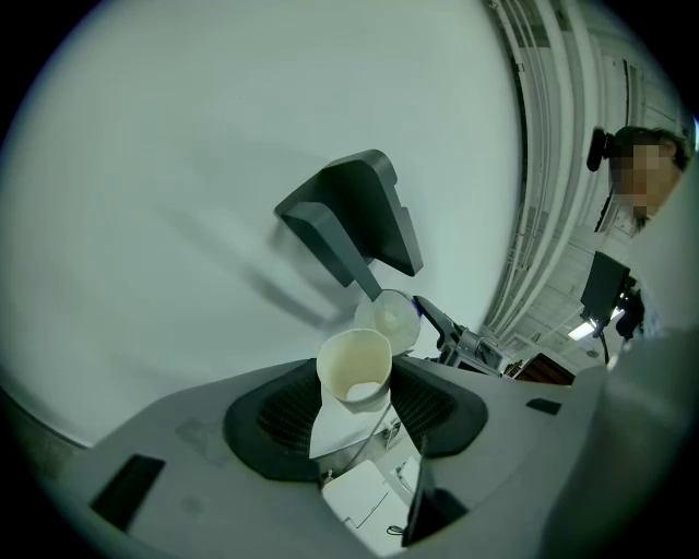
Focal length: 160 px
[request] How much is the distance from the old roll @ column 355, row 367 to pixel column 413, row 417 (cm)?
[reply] Around 4.8cm, point to point.
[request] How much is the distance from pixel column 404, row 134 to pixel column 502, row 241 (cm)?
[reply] Around 135.8cm, point to point.
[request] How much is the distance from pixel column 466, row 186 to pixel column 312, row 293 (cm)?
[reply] Around 50.1cm, point to point.
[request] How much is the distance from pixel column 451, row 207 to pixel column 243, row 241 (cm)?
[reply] Around 45.9cm, point to point.
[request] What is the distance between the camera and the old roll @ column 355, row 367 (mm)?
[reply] 103mm.
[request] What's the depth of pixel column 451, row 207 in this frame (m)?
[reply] Pixel column 451, row 207 sits about 0.372m away.
